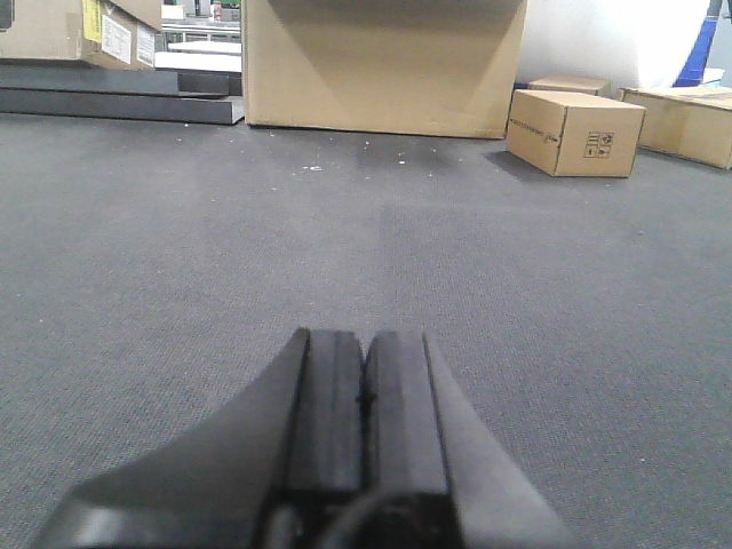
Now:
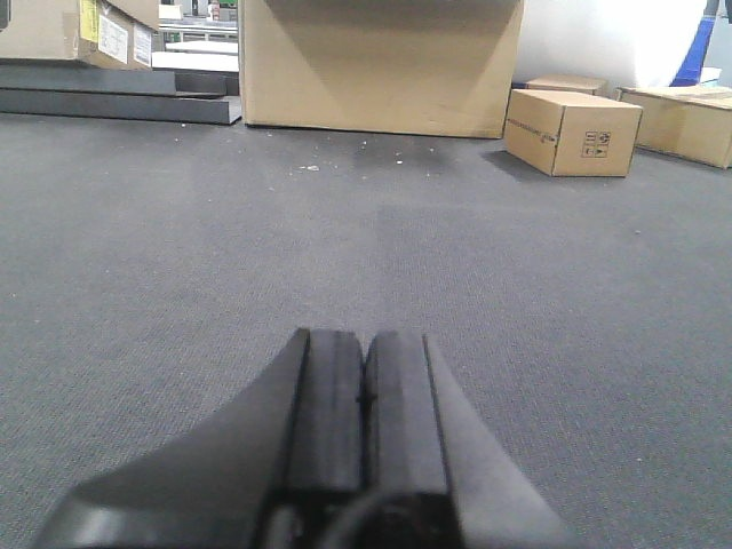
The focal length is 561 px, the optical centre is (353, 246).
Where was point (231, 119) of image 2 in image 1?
[234, 119]
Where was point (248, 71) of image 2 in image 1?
[251, 71]
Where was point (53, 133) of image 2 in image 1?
[56, 133]
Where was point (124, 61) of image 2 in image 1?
[127, 61]
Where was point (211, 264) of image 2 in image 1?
[214, 264]
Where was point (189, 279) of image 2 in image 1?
[192, 279]
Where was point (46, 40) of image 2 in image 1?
[49, 40]
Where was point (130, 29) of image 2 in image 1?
[134, 29]
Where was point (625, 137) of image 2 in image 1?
[627, 138]
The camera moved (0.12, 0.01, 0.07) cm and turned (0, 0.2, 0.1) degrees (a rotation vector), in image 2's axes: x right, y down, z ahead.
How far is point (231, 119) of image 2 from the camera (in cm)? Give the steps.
Match in image 1: (234, 119)
Lens distortion: small
With the camera's turn undone = (234, 119) rotated by (0, -0.2, -0.1) degrees = (232, 119)
Parallax in x = 232 - 231 = 1 px, too small to triangulate
Estimated depth ≈ 95.6 cm
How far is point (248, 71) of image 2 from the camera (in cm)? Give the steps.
Match in image 1: (251, 71)
Lens distortion: small
With the camera's turn undone = (251, 71) rotated by (0, -0.2, -0.1) degrees = (249, 71)
Parallax in x = 249 - 248 = 1 px, too small to triangulate
Estimated depth ≈ 90.5 cm
